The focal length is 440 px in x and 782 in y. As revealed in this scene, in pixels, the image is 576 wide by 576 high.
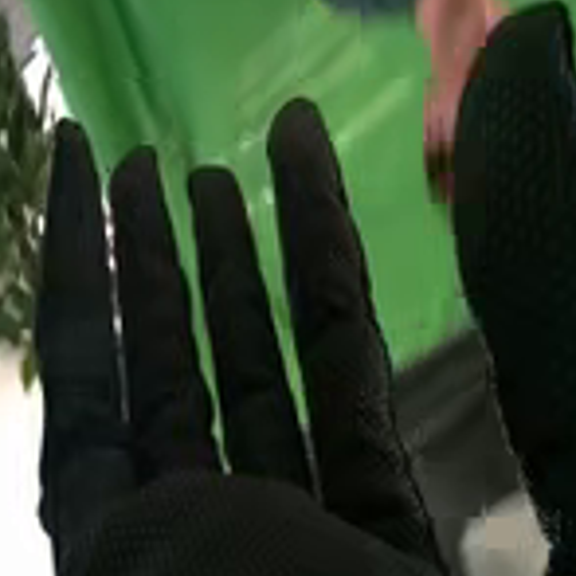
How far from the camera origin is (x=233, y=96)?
1318 mm

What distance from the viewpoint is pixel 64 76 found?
1.203 metres

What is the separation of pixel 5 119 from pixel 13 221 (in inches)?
12.90

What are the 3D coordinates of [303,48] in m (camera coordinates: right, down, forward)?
(0.044, -0.399, 1.314)

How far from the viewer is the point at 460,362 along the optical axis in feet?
9.319

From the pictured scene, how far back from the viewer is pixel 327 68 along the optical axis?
133.9cm

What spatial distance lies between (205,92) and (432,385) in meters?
1.988

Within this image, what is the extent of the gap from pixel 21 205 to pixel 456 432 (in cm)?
257.4

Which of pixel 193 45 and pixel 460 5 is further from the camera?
pixel 193 45

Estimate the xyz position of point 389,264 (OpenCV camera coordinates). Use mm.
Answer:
(333, -45, 1517)

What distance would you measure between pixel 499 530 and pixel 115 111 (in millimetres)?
2169

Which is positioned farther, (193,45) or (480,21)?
(193,45)

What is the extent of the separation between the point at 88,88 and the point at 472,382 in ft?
7.752

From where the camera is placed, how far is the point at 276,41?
1295mm

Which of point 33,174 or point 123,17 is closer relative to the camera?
point 123,17

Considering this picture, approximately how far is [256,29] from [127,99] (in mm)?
397

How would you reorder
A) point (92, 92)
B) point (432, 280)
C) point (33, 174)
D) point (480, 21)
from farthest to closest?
point (33, 174) → point (432, 280) → point (92, 92) → point (480, 21)

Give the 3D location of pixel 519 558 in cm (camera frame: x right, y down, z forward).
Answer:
(112.0, 74.2, 231.3)

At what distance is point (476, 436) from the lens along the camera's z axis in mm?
2611

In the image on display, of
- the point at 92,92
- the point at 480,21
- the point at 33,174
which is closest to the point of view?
the point at 480,21

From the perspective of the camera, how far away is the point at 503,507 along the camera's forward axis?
2.427 meters

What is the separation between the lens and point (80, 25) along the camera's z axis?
3.949ft

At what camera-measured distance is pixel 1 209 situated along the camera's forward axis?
2.314 metres
